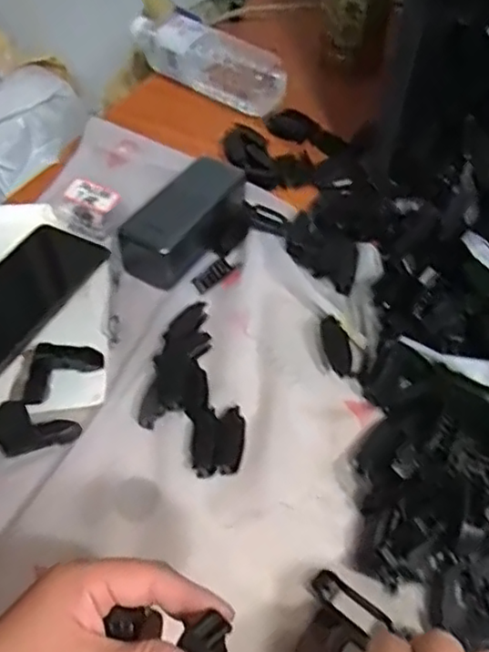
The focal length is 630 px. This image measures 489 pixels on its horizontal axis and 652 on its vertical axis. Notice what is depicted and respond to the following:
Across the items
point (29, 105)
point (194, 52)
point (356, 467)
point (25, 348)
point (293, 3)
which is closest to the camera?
point (356, 467)

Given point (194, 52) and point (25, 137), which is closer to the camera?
point (194, 52)

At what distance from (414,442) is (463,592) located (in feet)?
0.322

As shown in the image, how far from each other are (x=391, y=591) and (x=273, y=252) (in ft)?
0.973

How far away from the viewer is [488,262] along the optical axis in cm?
49.7

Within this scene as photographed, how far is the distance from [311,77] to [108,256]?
1.307 feet

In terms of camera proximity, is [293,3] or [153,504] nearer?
[153,504]

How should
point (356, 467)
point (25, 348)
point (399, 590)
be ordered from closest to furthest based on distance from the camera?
1. point (399, 590)
2. point (356, 467)
3. point (25, 348)

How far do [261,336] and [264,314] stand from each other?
0.023 meters

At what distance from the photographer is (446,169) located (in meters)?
0.564

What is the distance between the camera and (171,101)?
0.733 metres

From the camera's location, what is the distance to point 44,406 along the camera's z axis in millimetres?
466

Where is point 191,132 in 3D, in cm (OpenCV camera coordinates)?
(-6.3, -23.1, 75.4)

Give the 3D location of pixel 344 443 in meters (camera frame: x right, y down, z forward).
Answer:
(0.073, 0.085, 0.457)

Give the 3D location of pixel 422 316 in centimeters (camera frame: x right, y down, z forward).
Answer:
(13.3, -0.7, 47.1)

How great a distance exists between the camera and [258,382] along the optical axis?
0.483 meters

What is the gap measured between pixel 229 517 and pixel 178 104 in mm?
506

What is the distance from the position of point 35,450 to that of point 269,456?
16.6cm

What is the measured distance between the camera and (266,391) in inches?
18.88

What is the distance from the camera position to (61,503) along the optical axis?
42.1cm

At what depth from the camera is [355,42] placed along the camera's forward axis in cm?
72.3

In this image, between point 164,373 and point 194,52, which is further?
point 194,52

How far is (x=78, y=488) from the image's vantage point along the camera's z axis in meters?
0.428
